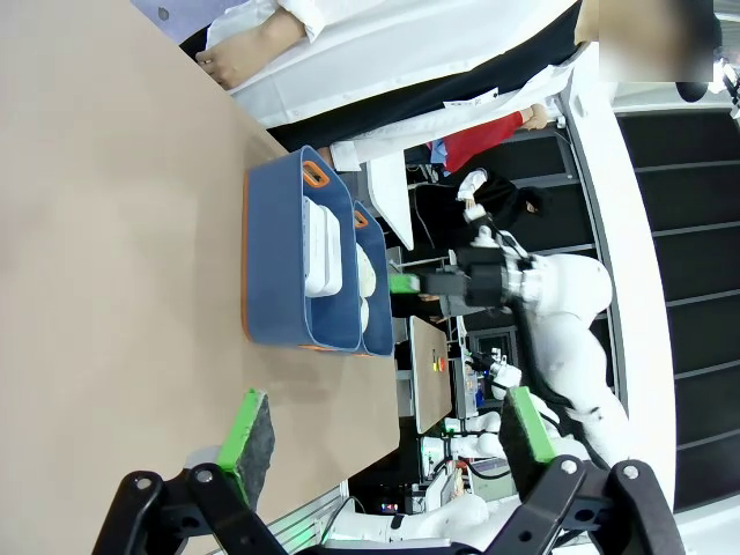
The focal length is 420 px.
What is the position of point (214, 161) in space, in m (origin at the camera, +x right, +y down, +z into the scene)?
(-0.201, -0.159, 0.503)

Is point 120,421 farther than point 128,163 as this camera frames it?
No

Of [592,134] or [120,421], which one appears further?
[592,134]

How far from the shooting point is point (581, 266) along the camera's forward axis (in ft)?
1.892

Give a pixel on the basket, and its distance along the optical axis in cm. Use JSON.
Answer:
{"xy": [278, 254], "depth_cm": 51.6}

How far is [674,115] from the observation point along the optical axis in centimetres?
410.3

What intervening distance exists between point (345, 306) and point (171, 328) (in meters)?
0.330

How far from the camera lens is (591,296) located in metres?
0.570

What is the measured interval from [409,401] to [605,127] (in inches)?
173.98

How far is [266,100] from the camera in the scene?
63.3 centimetres

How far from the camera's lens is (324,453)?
681 mm

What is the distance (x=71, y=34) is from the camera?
0.888 feet

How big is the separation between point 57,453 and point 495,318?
5116 mm

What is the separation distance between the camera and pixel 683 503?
11.235 feet

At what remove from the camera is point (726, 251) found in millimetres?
3675

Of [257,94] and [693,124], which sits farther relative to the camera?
[693,124]

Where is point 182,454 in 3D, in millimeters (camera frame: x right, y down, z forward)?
(-188, 172, 369)

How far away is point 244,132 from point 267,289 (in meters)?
0.250
